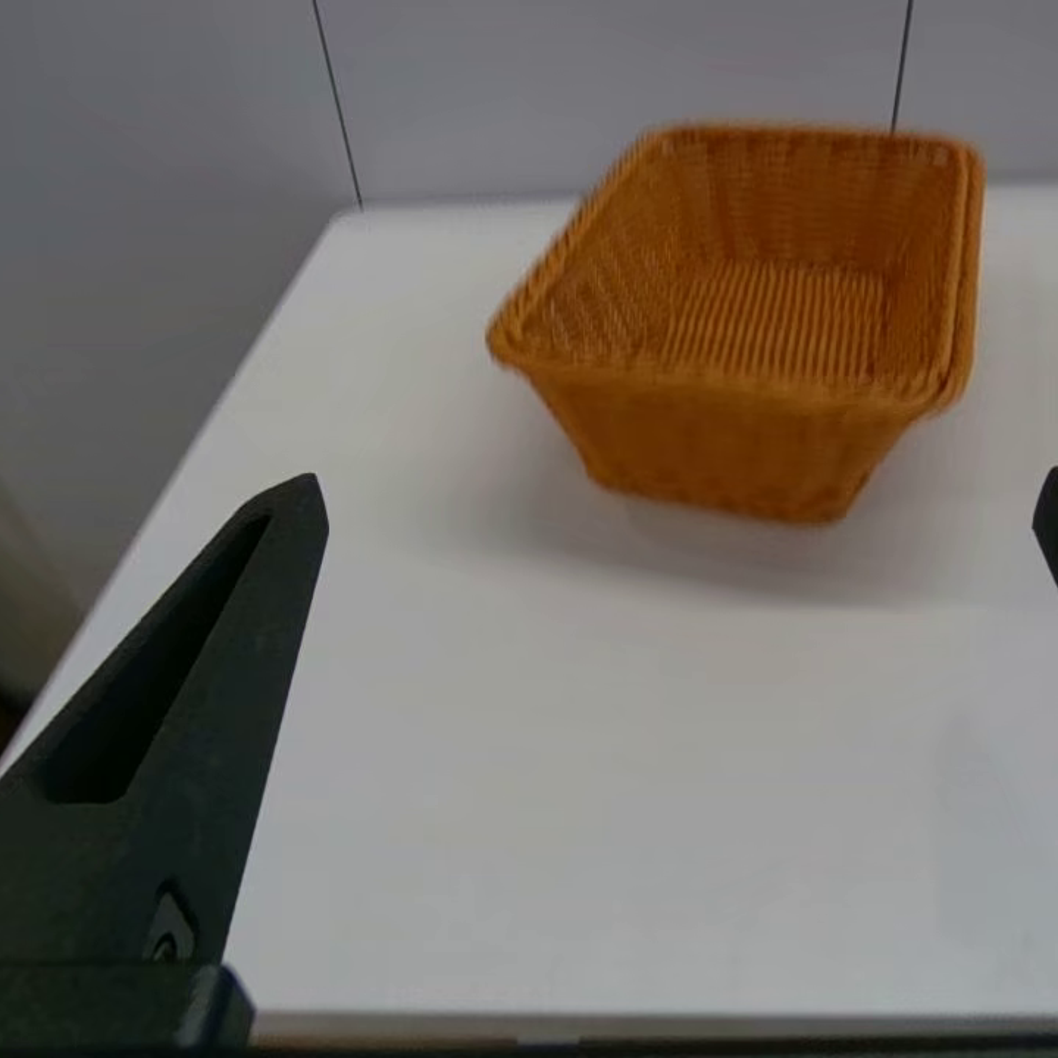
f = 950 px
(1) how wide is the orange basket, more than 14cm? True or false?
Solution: true
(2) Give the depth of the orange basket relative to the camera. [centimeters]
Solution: 56.5
